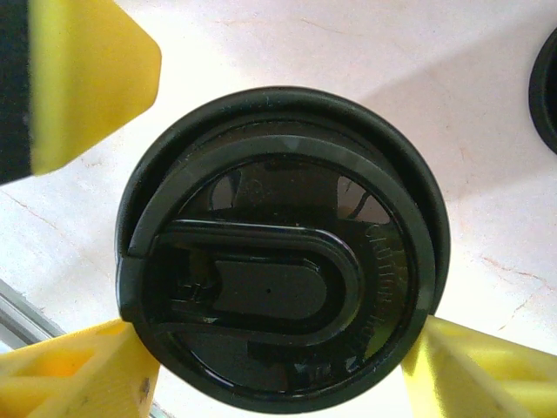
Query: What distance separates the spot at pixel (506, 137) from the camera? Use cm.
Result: Approximately 18.3 cm
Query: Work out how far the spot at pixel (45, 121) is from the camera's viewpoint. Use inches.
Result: Approximately 2.2 in
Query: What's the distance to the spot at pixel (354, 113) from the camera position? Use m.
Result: Approximately 0.082 m
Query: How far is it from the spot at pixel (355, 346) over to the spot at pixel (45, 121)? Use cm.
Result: Approximately 8.0 cm
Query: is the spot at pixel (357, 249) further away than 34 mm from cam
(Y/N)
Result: Y
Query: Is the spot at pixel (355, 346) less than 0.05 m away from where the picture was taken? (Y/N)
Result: N
